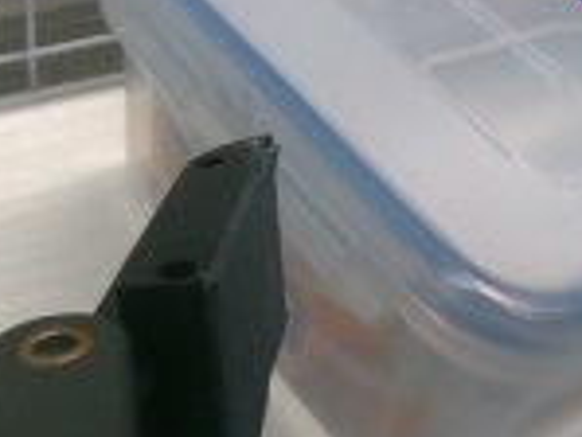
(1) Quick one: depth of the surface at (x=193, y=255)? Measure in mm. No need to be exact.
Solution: 83
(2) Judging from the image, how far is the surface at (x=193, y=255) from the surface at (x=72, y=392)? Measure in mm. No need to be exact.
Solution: 19
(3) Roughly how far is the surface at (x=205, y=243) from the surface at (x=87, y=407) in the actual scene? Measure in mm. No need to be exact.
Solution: 23
